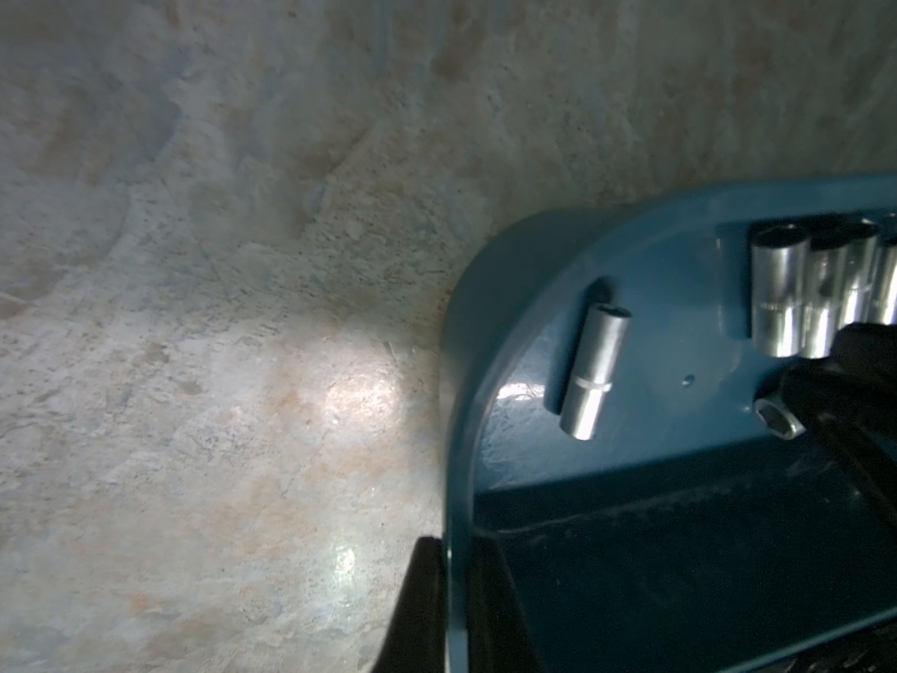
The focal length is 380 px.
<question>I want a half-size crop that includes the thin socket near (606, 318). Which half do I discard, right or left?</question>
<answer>left</answer>
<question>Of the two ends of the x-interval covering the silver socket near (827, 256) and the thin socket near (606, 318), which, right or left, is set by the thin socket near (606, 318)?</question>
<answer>left</answer>
